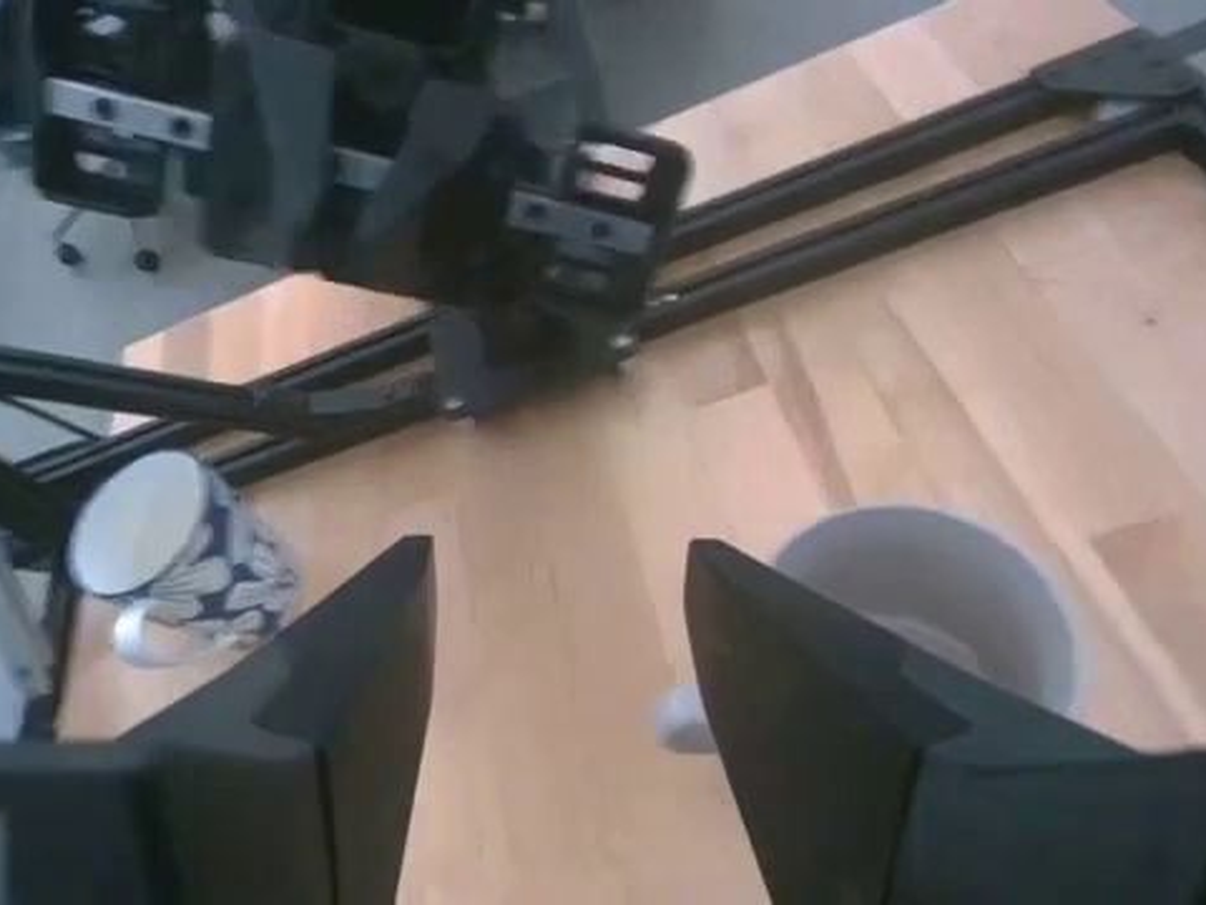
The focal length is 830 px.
<question>When shrinking the frame from the right edge only, which survives the crop longest, the white flower-patterned mug located at 174,554 or the pale whitish-inside mug located at 910,564? Answer in JSON.</question>
<answer>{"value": "the white flower-patterned mug"}</answer>
<question>Which way should I push the white flower-patterned mug located at 174,554 to get it closer to the pale whitish-inside mug located at 910,564: right or left, from the camera's view? Answer in JSON.</question>
<answer>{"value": "right"}</answer>
